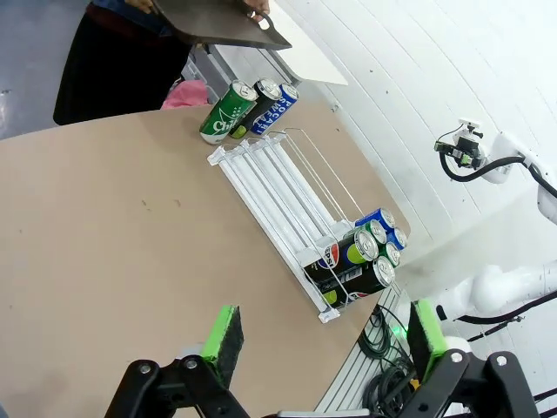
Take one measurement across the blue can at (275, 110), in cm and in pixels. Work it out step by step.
True span ≈ 13.5 cm
Edge pixels: (259, 134), (293, 86)
Span in pixels = √((293 - 259)² + (134 - 86)²) = 59 px
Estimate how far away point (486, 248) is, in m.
1.747
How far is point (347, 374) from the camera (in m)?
0.740
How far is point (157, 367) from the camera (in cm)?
9.3
